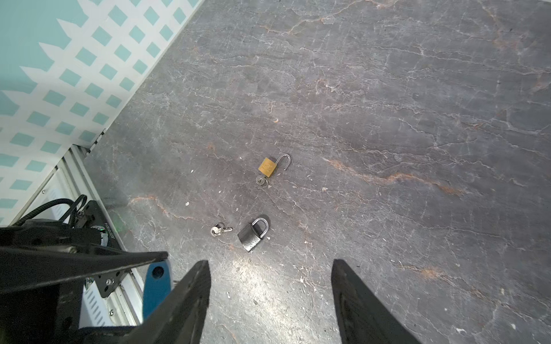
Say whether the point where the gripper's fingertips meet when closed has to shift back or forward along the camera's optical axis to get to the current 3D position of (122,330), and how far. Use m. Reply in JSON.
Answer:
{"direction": "forward", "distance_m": 0.034}

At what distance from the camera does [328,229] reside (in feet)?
0.91

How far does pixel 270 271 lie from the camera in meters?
0.29

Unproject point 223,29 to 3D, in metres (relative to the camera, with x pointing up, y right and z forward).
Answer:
(0.302, -0.113, 0.460)

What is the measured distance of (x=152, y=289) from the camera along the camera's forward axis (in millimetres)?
115

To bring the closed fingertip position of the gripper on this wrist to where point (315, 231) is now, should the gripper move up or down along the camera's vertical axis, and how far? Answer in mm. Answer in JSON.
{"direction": "down", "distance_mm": 42}

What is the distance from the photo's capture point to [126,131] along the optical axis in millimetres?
482

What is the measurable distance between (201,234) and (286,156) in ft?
0.65

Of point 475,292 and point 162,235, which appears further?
point 162,235

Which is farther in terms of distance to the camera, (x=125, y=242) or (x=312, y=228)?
(x=125, y=242)

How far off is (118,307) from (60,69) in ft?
1.67

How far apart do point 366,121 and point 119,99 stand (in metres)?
0.66

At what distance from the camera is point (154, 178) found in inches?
16.18

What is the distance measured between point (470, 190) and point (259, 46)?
416 mm

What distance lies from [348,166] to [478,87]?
0.643 feet

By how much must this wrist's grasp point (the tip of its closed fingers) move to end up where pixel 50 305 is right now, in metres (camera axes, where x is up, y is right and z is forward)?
(-0.038, -0.146, 0.035)

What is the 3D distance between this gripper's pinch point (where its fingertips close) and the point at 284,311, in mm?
227

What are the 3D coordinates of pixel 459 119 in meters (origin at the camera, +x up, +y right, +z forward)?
(0.057, 0.256, 0.260)

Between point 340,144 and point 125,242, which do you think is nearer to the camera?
point 340,144

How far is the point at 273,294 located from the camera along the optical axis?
0.28 metres

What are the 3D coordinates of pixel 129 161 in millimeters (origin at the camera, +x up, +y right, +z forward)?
(7, -328, 450)

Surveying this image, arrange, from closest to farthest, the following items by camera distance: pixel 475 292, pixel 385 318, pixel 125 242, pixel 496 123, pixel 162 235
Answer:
1. pixel 385 318
2. pixel 475 292
3. pixel 496 123
4. pixel 162 235
5. pixel 125 242

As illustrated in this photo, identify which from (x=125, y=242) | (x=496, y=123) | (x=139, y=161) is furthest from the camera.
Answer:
(x=139, y=161)

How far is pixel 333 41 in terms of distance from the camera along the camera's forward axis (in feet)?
1.16

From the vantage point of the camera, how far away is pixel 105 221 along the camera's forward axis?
421mm

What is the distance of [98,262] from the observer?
0.11 metres

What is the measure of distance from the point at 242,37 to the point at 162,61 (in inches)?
9.19
